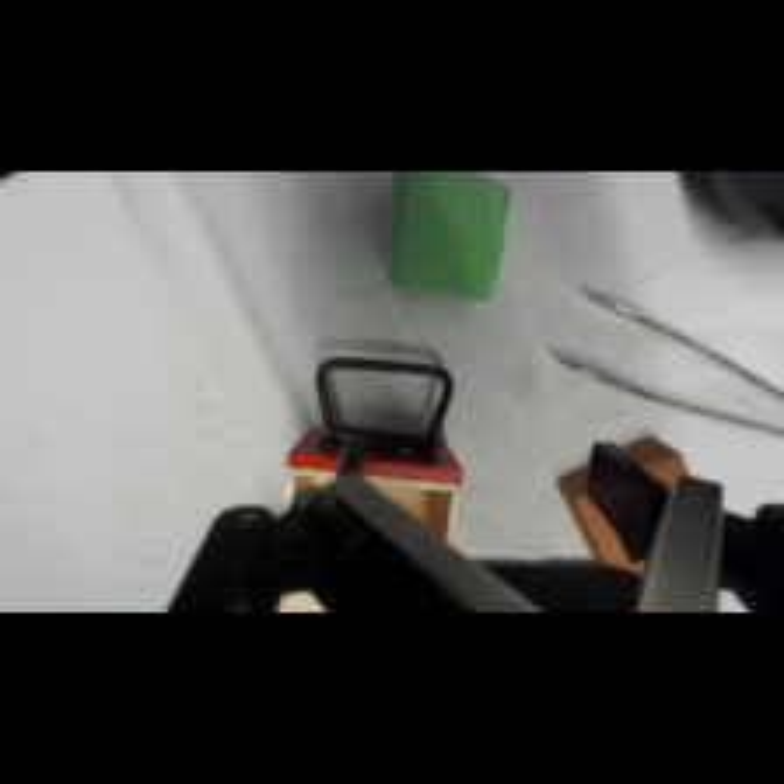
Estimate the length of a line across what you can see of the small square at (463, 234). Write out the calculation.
True span ≈ 7.6 cm
Opposite edges: (397, 226), (501, 240)
Span in the image = sqrt((501 - 397)^2 + (240 - 226)^2) = 105 px
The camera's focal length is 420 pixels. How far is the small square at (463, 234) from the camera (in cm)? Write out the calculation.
Distance = focal length * true span / span in the image = 420 * 7.6 / 105 = 30.4 cm
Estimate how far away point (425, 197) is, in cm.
29.4
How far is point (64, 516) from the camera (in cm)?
38.3
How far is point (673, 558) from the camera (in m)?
0.082
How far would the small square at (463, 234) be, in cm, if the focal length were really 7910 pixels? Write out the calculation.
Distance = focal length * true span / span in the image = 7910 * 7.6 / 105 = 572.5 cm
